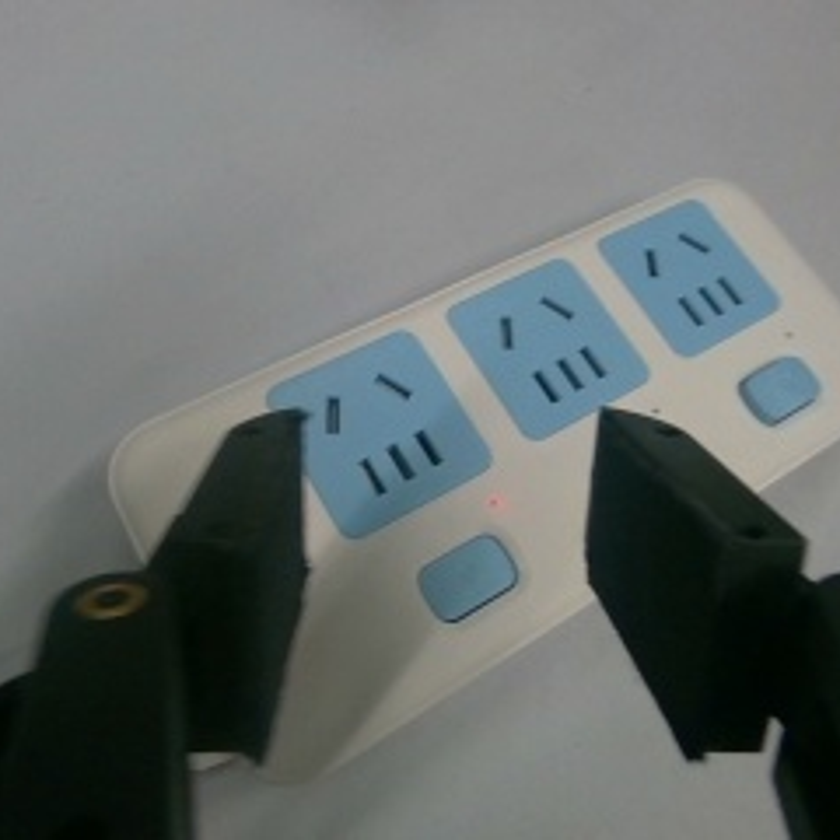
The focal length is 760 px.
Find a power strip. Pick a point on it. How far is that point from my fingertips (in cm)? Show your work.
Where the fingertips would meet: at (446, 470), depth ≈ 11.4 cm
Power strip: at (666, 316), depth ≈ 17.0 cm
Ahead = object depth − fingertip depth = 17.0 − 11.4 = 5.6 cm
Right of the fingertips ≈ 5.4 cm
Down from the fingertips ≈ -3.1 cm
Distance = √(ahead² + right² + down²) = √(5.6² + 5.4² + (-3.1)²) = 8.4 cm
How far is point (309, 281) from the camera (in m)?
0.19
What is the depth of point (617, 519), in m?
0.09
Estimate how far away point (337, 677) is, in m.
0.13
